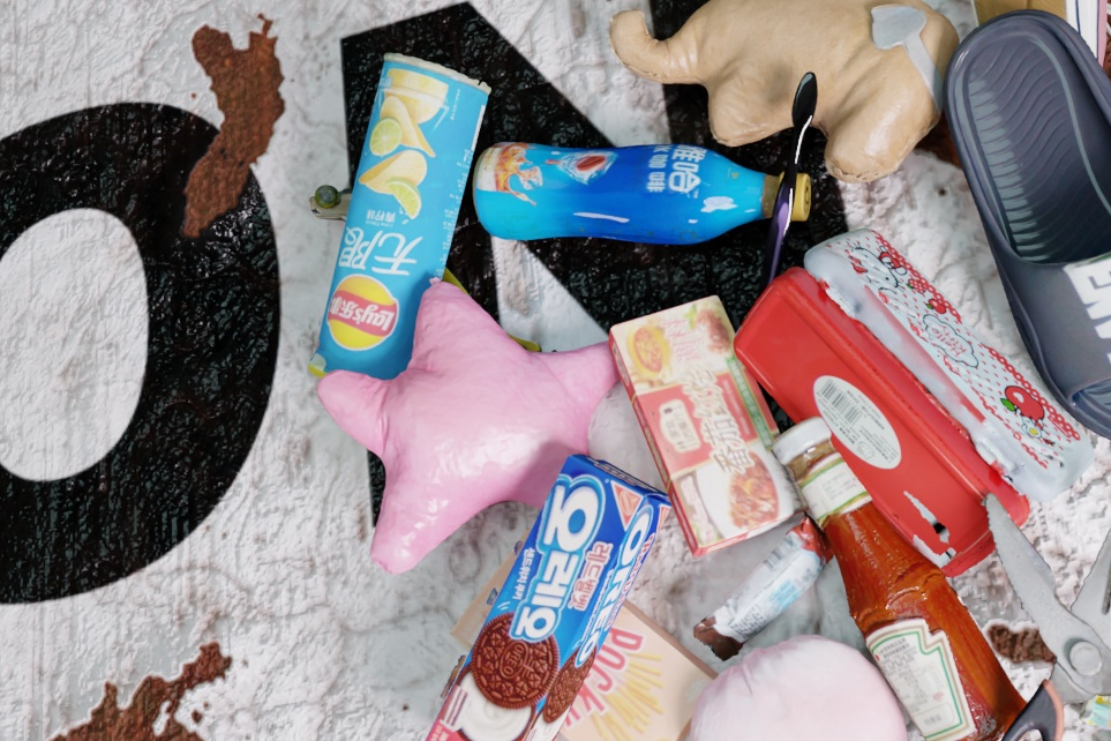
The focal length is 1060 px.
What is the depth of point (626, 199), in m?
0.66
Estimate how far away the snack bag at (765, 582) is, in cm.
62.9
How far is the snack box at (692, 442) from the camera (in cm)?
65.6
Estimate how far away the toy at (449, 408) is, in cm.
66.1
